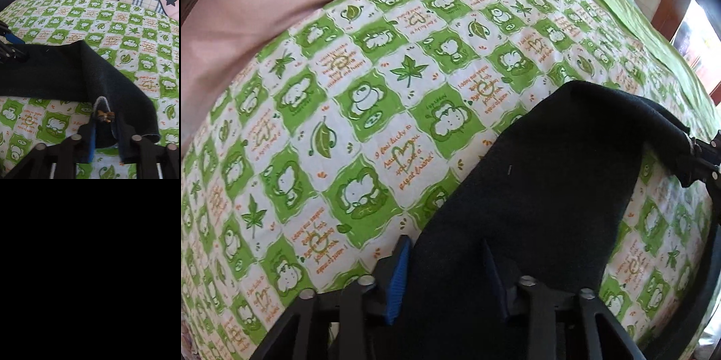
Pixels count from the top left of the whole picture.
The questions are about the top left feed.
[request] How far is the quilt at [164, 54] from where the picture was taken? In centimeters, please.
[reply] 20.8 cm
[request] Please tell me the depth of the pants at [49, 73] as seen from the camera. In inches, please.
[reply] 7.3 in
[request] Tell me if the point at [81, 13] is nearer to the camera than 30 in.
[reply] yes
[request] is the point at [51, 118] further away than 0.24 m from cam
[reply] no
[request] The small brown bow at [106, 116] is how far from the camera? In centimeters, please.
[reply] 11.4 cm
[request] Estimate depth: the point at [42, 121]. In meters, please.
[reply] 0.153 m
